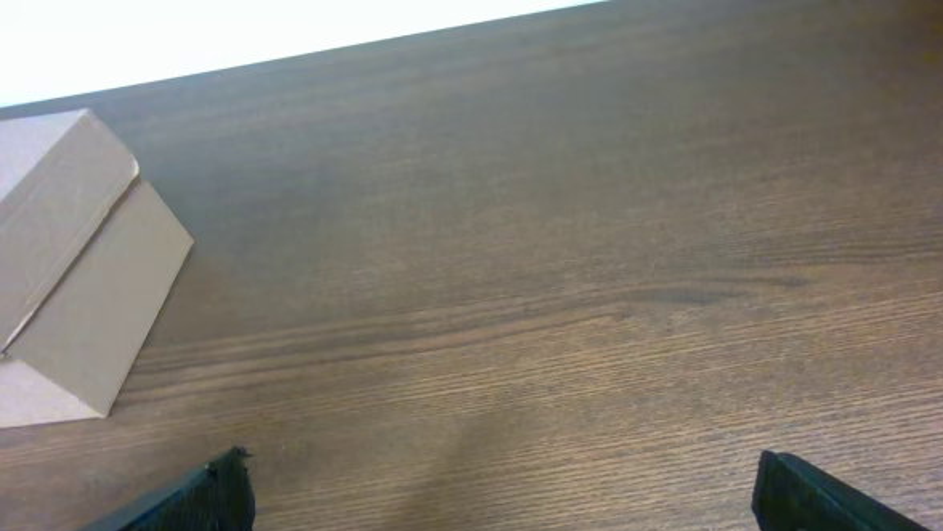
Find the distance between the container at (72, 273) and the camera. Around 0.255 m
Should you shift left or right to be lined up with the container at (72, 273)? Left
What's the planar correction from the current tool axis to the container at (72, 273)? 0.216 m left and 0.029 m down
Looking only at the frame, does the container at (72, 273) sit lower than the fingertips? No
